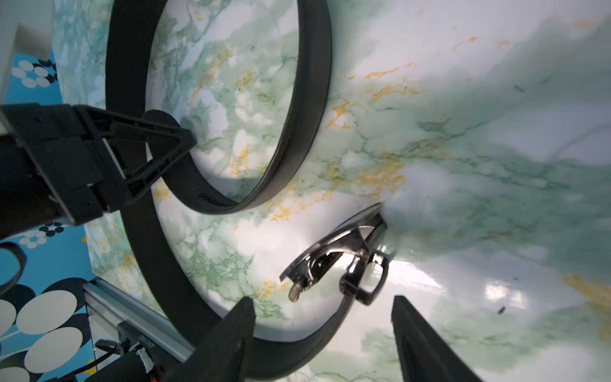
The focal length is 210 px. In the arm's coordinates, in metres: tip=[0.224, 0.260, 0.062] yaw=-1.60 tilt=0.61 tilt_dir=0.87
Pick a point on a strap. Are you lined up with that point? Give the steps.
Strap: pixel (277, 358)
Going straight down, the gripper lands at: (356, 261)
Gap right in the picture ≈ -0.060 m
Gap up in the picture ≈ -0.084 m
Picture right, in the arm's axes = (cos(yaw), sin(yaw)) = (cos(-1.60), sin(-1.60)) = (-0.029, -1.000)
Picture up, in the arm's axes = (-sin(yaw), cos(yaw)) = (1.000, -0.029)
Move = gap right * picture right + gap up * picture up = -0.060 * (-0.029, -1.000) + (-0.084) * (1.000, -0.029) = (-0.082, 0.062) m
Target = tip + move = (0.224, 0.260) + (-0.082, 0.062) = (0.142, 0.322) m
Length of the move = sqrt((-0.082)^2 + 0.062^2) = 0.103 m
Lined up (within 0.02 m)? 0.103 >= 0.02, so no
